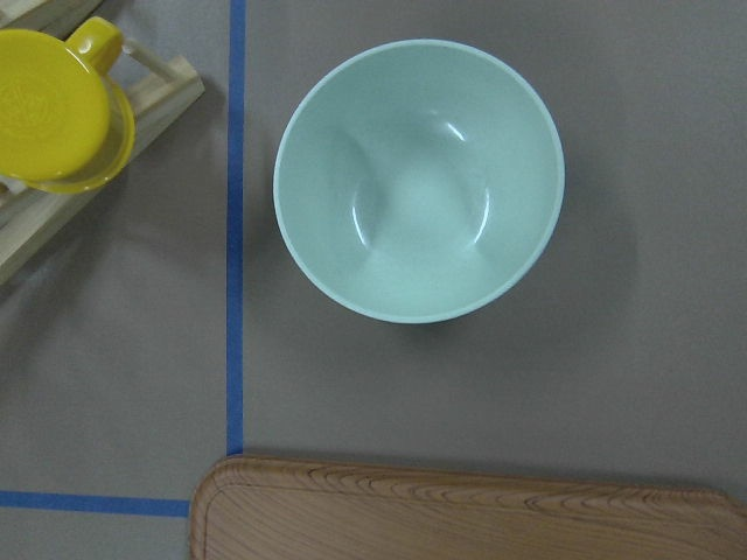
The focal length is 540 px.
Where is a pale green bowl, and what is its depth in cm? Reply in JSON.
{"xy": [418, 166], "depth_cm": 30.2}
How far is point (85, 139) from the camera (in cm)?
24.9
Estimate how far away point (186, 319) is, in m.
0.327
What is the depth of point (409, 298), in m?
0.269
